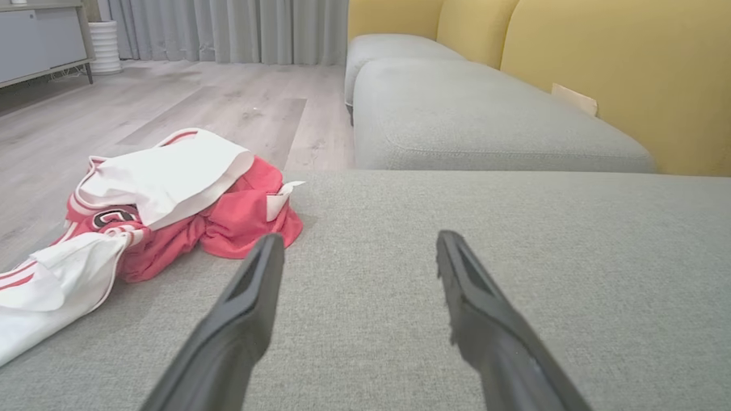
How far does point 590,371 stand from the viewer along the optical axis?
0.242 metres

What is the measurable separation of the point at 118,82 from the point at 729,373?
130.67 inches

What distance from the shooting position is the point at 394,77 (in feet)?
4.044

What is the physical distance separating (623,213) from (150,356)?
44.7 centimetres

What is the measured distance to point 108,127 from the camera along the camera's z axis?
5.935 feet

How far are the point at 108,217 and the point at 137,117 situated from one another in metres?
1.962

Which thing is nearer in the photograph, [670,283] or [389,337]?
[389,337]

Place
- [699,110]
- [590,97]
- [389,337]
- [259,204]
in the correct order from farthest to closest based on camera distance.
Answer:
[590,97], [699,110], [259,204], [389,337]

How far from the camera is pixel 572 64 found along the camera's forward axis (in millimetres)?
1148

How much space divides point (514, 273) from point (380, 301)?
0.115 meters

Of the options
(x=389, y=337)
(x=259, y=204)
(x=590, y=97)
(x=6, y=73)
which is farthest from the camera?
(x=6, y=73)

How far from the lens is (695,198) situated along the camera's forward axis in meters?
0.467

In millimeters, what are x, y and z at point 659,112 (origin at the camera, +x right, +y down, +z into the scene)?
(616, -195, 822)

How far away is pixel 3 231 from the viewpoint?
1.012 meters

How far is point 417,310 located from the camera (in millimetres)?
280

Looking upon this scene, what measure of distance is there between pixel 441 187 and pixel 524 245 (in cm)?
13.8

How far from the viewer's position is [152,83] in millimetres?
2728

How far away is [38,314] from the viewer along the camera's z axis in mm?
246

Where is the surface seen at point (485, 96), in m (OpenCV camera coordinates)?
(0.292, -0.267, 0.971)

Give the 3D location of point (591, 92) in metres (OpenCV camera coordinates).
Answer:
(0.604, -0.302, 1.055)

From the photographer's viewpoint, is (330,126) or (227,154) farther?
(330,126)

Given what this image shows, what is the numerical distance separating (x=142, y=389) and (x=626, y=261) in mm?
375

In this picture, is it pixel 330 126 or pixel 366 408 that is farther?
pixel 330 126
